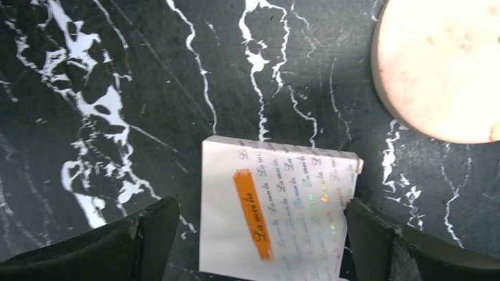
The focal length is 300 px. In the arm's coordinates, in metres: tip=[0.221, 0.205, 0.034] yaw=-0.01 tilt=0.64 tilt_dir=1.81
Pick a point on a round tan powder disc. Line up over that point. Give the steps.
Round tan powder disc: at (470, 55)
Spot straight below the gripper: (263, 199)
Offset right in the picture ≈ 0.090 m
Offset up in the picture ≈ 0.069 m
Picture right, in the arm's axes = (cos(yaw), sin(yaw)) = (cos(-0.01), sin(-0.01)) = (1.000, -0.010)
Picture up, in the arm's axes = (-sin(yaw), cos(yaw)) = (0.010, 1.000)
Move = offset right · picture right + offset up · picture up = 0.090 · (1.000, -0.010) + 0.069 · (0.010, 1.000) = (0.091, 0.068) m
New position = tip + move = (0.221, 0.205) + (0.091, 0.068) = (0.312, 0.273) m
Distance to move = √(0.091² + 0.068²) = 0.114 m
Lined up to begin with (within 0.02 m)? 0.114 ≥ 0.02, so no
